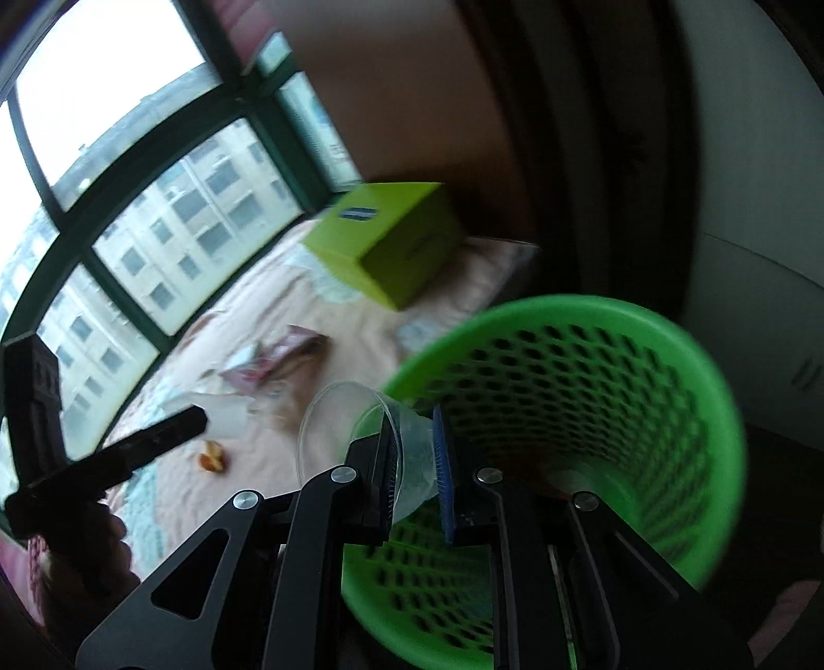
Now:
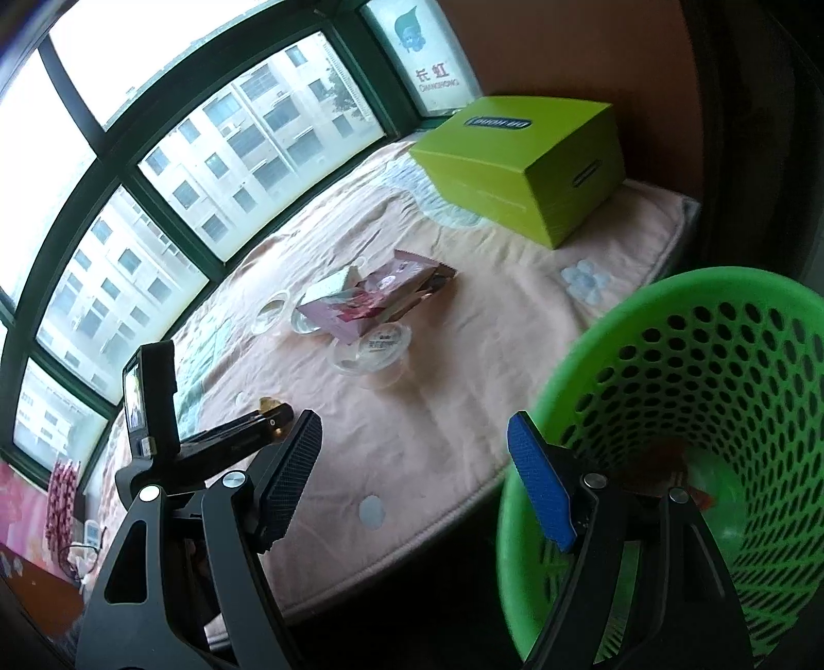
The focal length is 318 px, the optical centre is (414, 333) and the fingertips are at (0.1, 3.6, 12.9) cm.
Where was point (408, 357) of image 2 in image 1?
[295, 404]
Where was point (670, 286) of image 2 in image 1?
[465, 328]
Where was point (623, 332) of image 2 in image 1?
[428, 370]
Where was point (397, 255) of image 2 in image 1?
[290, 330]
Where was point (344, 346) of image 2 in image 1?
[252, 399]
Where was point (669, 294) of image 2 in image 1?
[463, 335]
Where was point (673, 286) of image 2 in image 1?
[467, 328]
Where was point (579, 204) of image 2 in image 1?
[418, 271]
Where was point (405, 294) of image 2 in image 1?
[291, 359]
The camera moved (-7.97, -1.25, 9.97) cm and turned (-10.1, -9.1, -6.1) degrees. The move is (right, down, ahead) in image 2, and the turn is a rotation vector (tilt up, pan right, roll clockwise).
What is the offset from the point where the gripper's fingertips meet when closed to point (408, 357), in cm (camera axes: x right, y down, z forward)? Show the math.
Same point in image 1: (295, 404)
Lens distortion: too large to triangulate
Depth by eye ≈ 26.4 cm
Right of the camera = (x − centre x) × depth / focal length = (408 − 414) × 26.4 / 318 = -0.5 cm
Down from the camera = (y − centre y) × depth / focal length = (357 − 333) × 26.4 / 318 = 2.0 cm
From the fingertips = (right, down, depth) − fingertips = (-0.5, 2.0, 26.4) − (0.1, 3.6, 12.9) = (-0.6, -1.6, 13.5) cm
Between the fingers? no
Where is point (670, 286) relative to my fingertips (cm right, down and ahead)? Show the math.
Same point in image 1: (465, 328)
Lens distortion: too large to triangulate
Depth by eye ≈ 15.7 cm
Right of the camera ≈ 16.8 cm
Down from the camera ≈ -3.1 cm
From the fingertips = (right, down, depth) − fingertips = (16.8, -3.1, 15.7) − (0.1, 3.6, 12.9) = (16.7, -6.7, 2.8) cm
Between the fingers? no
